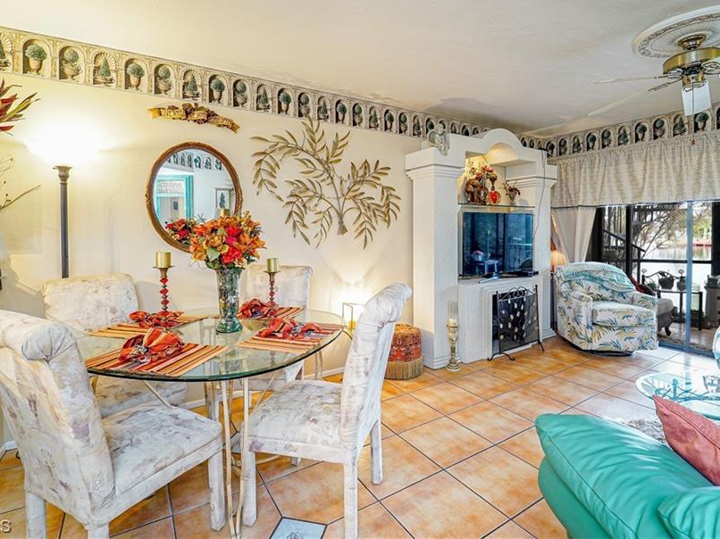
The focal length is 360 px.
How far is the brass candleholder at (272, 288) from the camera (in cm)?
200.0
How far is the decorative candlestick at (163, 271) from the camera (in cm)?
177.5
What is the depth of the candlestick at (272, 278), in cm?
200.0
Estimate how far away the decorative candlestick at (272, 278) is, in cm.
200.0
